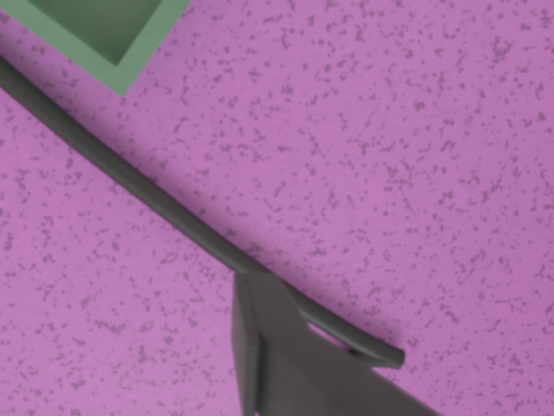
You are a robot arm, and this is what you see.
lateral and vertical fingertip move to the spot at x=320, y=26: right by 0.062 m and up by 0.057 m
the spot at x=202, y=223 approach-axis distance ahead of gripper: 0.057 m
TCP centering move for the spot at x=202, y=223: right by 0.029 m and up by 0.001 m
